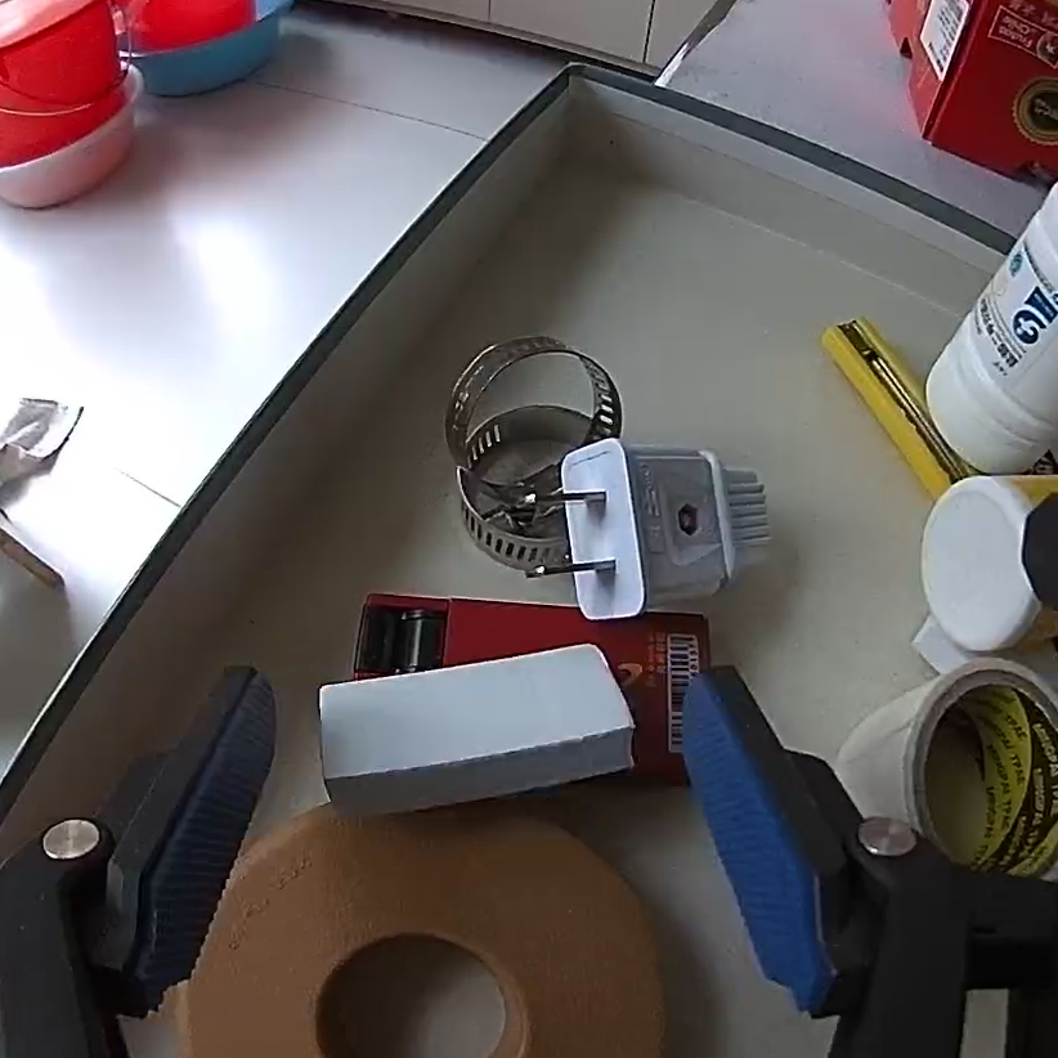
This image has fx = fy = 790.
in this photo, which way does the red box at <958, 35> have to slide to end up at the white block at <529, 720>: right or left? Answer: Left
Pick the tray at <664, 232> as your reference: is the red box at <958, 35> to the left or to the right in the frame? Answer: Right
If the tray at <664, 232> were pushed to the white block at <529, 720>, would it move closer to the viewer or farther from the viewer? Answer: Closer
